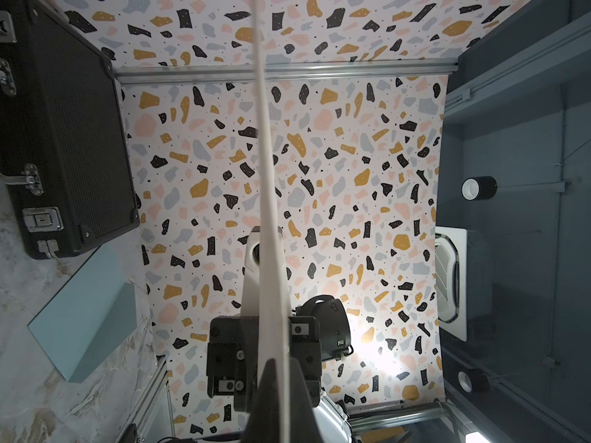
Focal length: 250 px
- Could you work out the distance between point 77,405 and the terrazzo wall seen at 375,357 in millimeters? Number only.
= 818
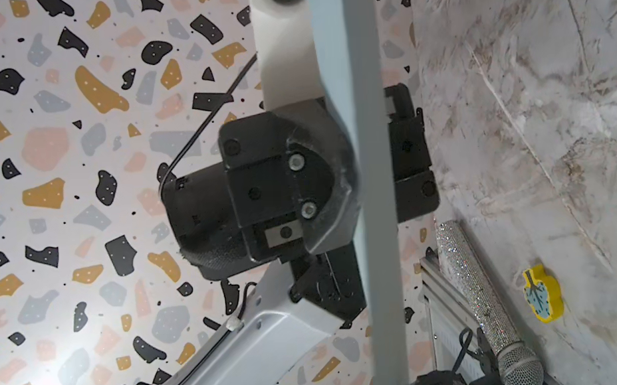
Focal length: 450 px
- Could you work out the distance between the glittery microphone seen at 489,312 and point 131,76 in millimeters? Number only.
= 587
